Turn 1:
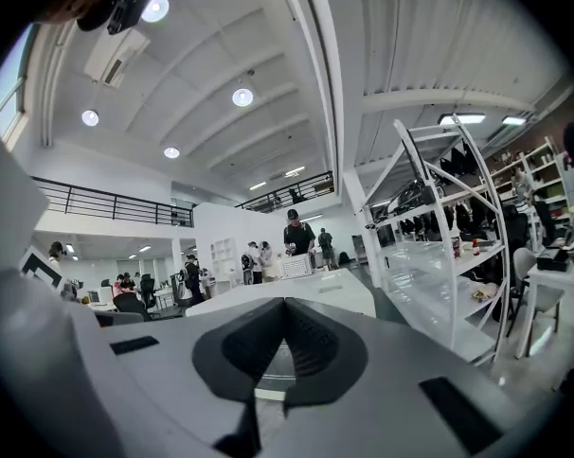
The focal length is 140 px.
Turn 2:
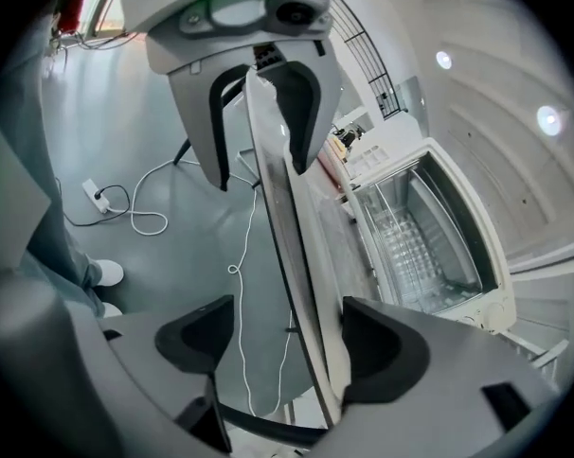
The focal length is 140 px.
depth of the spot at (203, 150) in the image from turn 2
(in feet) 0.3
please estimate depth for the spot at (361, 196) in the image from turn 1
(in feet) 8.6
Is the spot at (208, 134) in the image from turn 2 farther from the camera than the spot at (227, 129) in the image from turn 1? No
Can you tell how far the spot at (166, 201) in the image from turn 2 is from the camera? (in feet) 2.0
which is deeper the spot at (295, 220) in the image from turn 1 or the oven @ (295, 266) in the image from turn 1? spot at (295, 220) in the image from turn 1
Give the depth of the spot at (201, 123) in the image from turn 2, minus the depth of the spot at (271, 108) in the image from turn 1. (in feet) -14.3
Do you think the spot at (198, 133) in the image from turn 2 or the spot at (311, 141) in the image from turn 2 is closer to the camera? spot at (198, 133) in the image from turn 2
